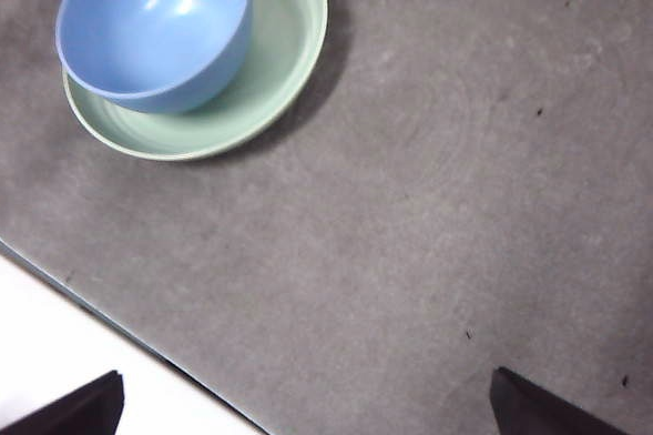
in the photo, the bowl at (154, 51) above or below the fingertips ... above
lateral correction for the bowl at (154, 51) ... left
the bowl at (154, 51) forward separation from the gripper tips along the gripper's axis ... 31.2 cm
